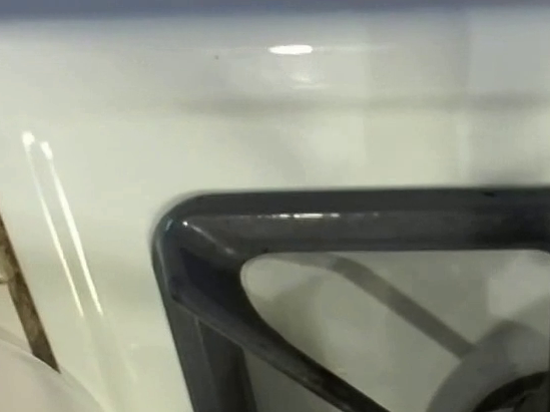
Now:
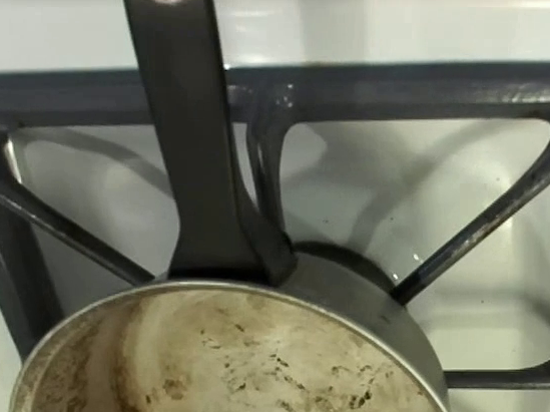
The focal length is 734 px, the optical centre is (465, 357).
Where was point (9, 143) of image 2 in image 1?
[243, 269]
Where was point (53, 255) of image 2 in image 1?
[264, 382]
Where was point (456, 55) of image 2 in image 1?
out of view
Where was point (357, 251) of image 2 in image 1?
out of view
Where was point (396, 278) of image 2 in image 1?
out of view
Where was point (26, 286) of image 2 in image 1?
out of view
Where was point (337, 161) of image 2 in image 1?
out of view
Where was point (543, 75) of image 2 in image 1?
out of view
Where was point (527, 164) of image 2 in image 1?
out of view
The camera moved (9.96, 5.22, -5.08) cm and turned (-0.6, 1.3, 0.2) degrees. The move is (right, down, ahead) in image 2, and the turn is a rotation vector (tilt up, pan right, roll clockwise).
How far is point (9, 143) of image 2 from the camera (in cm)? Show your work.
Match in image 1: (243, 269)
Lens distortion: small
Corrected for the turn = (243, 269) rotated by (0.6, -1.3, -0.2) degrees = (224, 261)
Shift in x = 224 - 9 = 215 px
Pixels from centre = 224 - 465 = -241 px
Depth = (focal length × move right - pixels from centre × move ahead) / shift = (734 × 9.96 - (-241) × (-5.08)) / 215 = (7310.64 - 1224.28) / 215 = 6086.36 / 215 = 28.3 cm
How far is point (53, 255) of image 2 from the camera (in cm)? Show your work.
Match in image 1: (264, 382)
Lens distortion: small
Corrected for the turn = (264, 382) rotated by (0.6, -1.3, -0.2) degrees = (246, 375)
Shift in x = 246 - 53 = 193 px
Pixels from centre = 246 - 465 = -219 px
Depth = (focal length × move right - pixels from centre × move ahead) / shift = (734 × 9.96 - (-219) × (-5.08)) / 193 = (7310.64 - 1112.52) / 193 = 6198.12 / 193 = 32.1 cm
